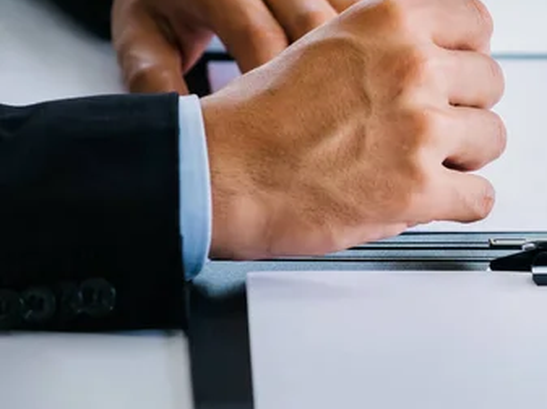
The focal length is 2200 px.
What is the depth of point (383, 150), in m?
0.86
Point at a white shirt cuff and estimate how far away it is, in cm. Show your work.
Pixel: (193, 187)
Opposite edges: (190, 96), (195, 275)
Span in pixels = √((195 − 190)² + (275 − 96)²) = 179 px
True span ≈ 6.8 cm
Distance = focal length × true span ÷ span in pixels = 2200 × 6.8 ÷ 179 = 83.6 cm
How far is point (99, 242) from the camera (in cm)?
82.2
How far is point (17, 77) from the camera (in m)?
0.99
